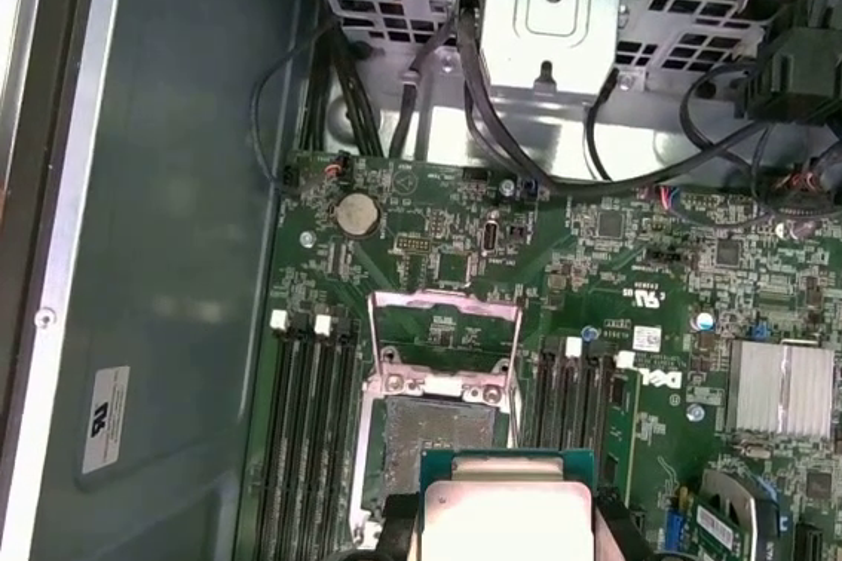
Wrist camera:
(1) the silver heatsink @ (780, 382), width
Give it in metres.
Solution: approximately 0.046 m
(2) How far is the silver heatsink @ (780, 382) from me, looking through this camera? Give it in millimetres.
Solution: approximately 270 mm
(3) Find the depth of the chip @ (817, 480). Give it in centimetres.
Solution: approximately 27.6 cm
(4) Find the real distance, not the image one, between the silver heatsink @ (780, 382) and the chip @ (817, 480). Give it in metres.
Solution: approximately 0.052 m
